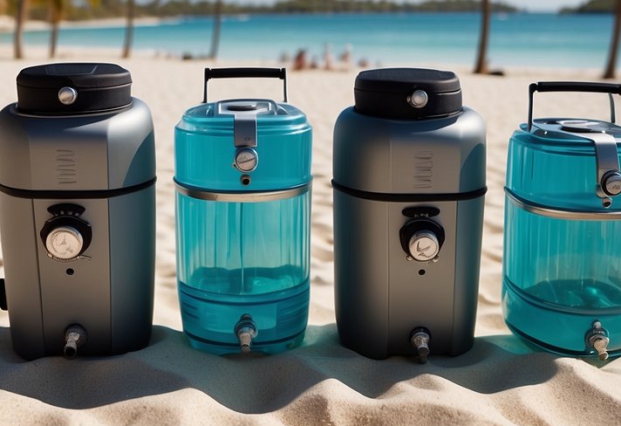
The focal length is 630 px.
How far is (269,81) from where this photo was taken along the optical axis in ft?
39.4

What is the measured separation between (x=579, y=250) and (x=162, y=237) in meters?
2.26

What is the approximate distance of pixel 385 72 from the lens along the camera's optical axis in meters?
2.18

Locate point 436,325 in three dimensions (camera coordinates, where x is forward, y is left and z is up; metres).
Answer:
(2.22, -0.44, -0.39)

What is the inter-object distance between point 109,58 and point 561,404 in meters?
23.6

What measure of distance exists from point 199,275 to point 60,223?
549 millimetres

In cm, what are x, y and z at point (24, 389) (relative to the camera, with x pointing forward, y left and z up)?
(198, 87, -54)

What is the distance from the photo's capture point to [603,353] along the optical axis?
2.13 meters

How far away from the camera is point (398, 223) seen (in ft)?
6.80

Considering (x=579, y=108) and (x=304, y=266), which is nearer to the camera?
(x=304, y=266)

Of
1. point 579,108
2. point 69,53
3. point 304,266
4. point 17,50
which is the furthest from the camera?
point 69,53

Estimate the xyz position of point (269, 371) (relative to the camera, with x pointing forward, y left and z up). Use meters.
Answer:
(2.17, 0.14, -0.53)

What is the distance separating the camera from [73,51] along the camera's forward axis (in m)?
30.8

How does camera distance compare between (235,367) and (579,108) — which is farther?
(579,108)

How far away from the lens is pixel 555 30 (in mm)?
71688

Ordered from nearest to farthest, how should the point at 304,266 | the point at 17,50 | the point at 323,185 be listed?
the point at 304,266
the point at 323,185
the point at 17,50

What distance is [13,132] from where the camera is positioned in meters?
1.96

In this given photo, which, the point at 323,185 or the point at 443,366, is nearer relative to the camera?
the point at 443,366

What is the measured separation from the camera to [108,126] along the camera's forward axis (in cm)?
198

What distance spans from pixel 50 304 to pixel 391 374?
1158mm

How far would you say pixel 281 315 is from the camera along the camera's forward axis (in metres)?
2.26

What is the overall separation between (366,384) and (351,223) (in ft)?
1.73

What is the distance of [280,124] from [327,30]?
76.5 metres
